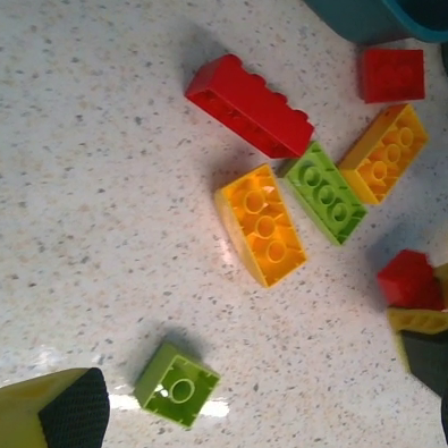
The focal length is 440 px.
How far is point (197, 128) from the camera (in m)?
0.239
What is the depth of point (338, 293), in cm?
30.7
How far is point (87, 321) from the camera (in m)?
0.222
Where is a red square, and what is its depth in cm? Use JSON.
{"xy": [391, 74], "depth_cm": 27.8}
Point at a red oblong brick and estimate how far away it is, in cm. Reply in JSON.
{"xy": [250, 104], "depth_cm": 21.9}
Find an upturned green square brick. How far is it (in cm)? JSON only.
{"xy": [176, 383], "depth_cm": 23.2}
